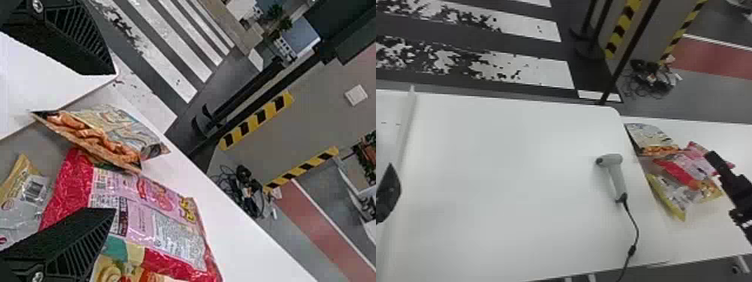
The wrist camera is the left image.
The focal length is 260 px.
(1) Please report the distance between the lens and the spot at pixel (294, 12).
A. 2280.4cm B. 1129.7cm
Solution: B
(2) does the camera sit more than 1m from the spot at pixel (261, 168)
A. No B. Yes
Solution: B
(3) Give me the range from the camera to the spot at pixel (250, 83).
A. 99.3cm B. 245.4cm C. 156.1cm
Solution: B
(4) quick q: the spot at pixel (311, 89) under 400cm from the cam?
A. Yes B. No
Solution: A
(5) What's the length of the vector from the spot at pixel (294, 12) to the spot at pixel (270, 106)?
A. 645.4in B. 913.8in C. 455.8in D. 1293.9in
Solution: C
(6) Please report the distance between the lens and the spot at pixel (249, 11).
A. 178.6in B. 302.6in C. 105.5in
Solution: B
